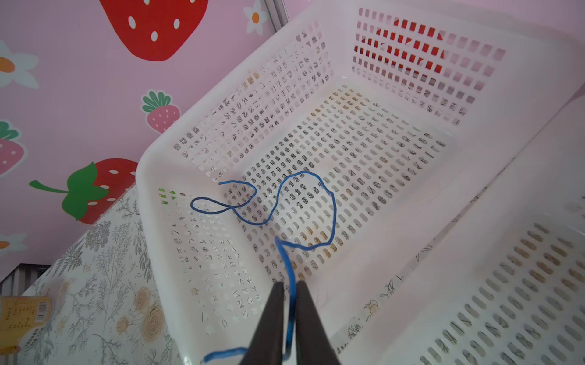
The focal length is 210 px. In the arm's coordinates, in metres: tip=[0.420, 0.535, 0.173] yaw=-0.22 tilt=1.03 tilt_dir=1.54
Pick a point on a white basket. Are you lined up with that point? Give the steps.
White basket: pixel (407, 126)
Going straight down, the gripper lands at: (328, 300)
Offset right in the picture ~ 0.121 m
Offset up in the picture ~ 0.181 m
Picture right, in the arm's axes = (cos(yaw), sin(yaw)) = (cos(-0.22), sin(-0.22)) = (0.976, -0.218)
Picture up, in the arm's axes = (-sin(yaw), cos(yaw)) = (0.218, 0.976)
Move = offset right * picture right + offset up * picture up = 0.121 * (0.976, -0.218) + 0.181 * (0.218, 0.976) = (0.158, 0.150) m
New position = tip + move = (0.420, 0.535) + (0.158, 0.150) = (0.578, 0.685) m
Length of the move = sqrt(0.158**2 + 0.150**2) = 0.218 m
Lined up (within 0.02 m)? 0.218 >= 0.02, so no
